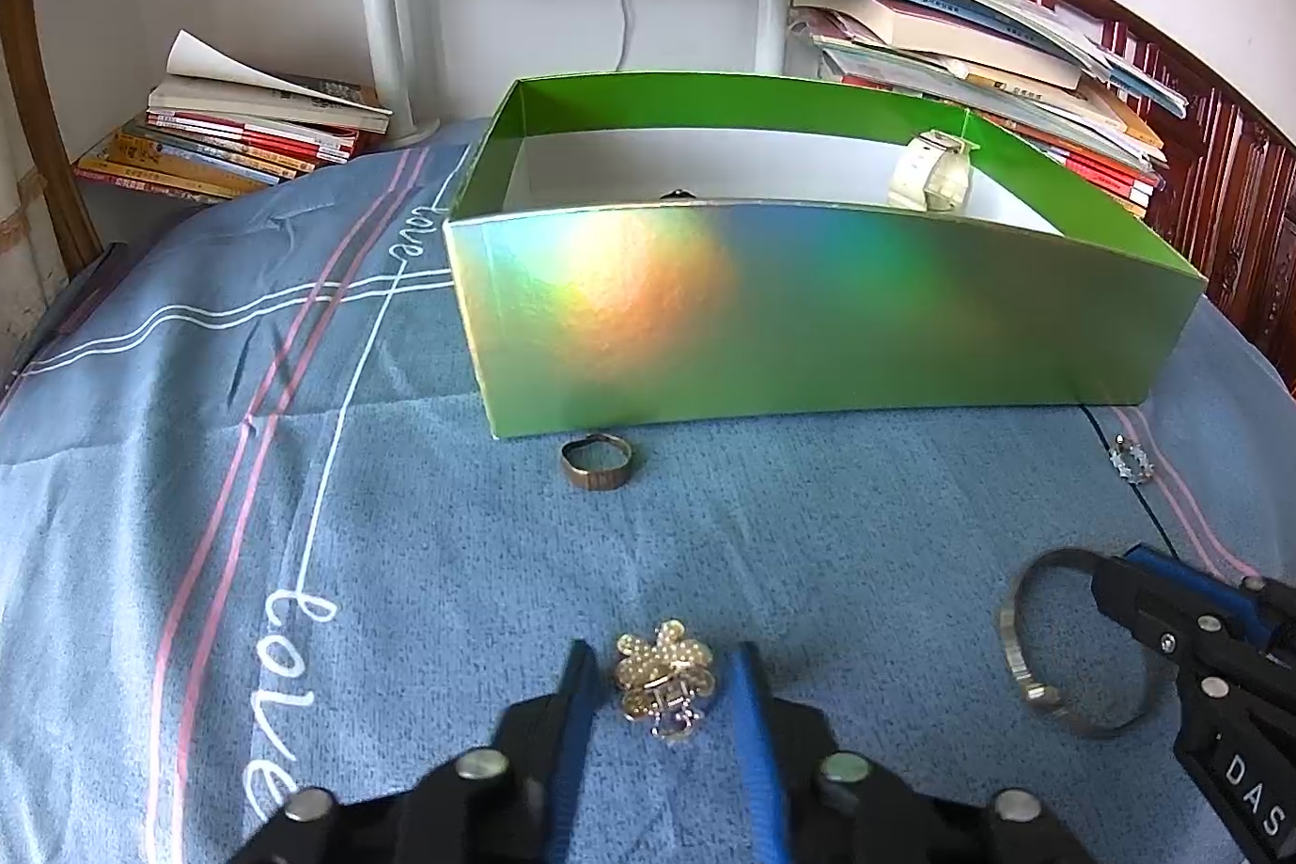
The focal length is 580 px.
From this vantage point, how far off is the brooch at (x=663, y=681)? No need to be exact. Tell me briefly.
Looking through the camera, the brooch at (x=663, y=681) is about 12 centimetres away.
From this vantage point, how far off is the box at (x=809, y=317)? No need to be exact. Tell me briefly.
Looking through the camera, the box at (x=809, y=317) is about 15 centimetres away.
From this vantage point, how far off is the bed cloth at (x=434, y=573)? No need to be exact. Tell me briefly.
Looking through the camera, the bed cloth at (x=434, y=573) is about 14 centimetres away.
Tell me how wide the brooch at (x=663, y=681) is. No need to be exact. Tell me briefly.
The brooch at (x=663, y=681) measures 2 centimetres across.
